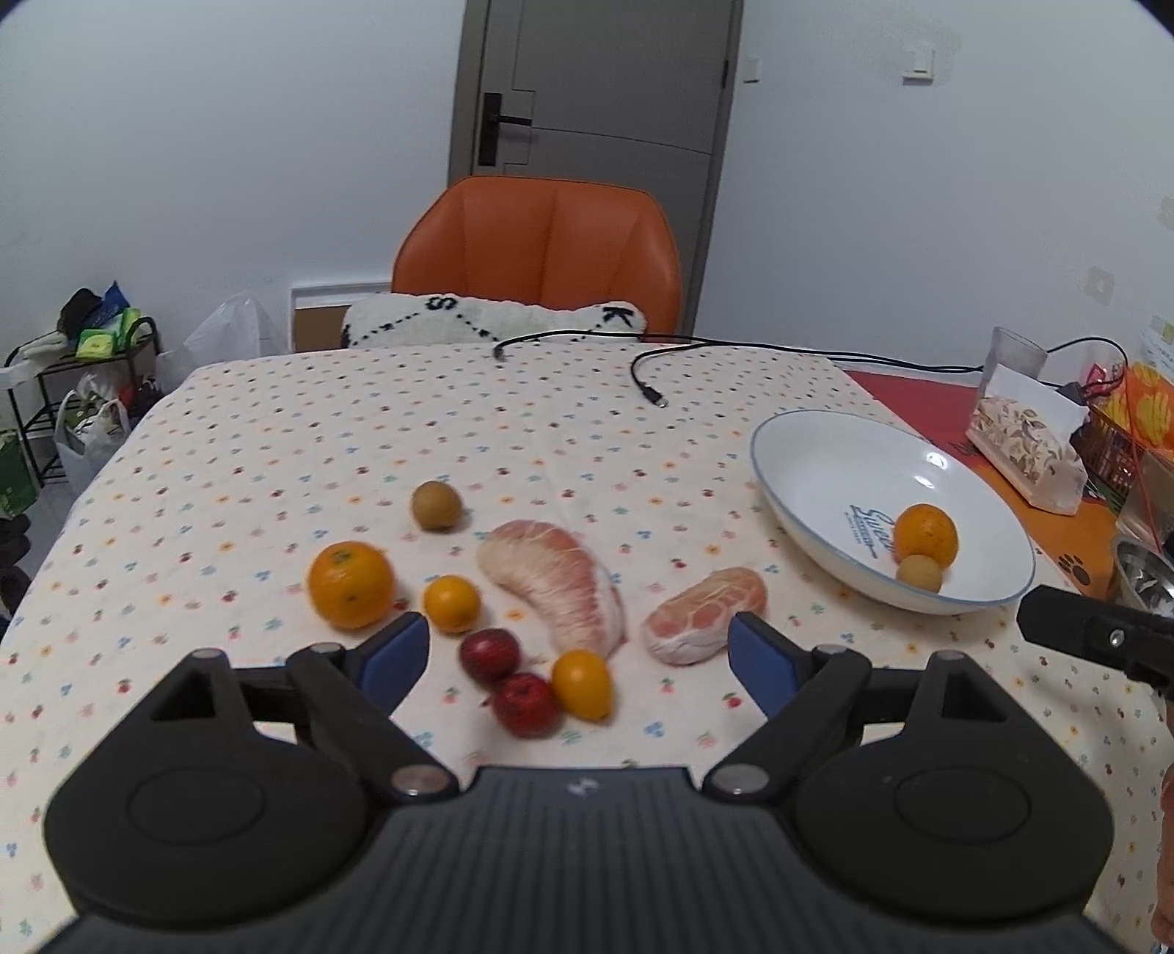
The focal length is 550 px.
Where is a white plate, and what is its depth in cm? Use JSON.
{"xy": [828, 456], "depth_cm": 37.1}
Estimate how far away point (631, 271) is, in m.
0.83
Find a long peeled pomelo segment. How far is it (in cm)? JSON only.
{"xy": [554, 579], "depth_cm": 24.3}
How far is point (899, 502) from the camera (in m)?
0.35
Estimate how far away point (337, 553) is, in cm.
21.4
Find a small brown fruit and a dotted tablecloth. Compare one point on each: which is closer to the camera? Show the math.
Small brown fruit: at (436, 505), depth: about 27.7 cm
Dotted tablecloth: at (310, 439), depth: about 34.8 cm
Depths: 27.7 < 34.8
Closer: small brown fruit
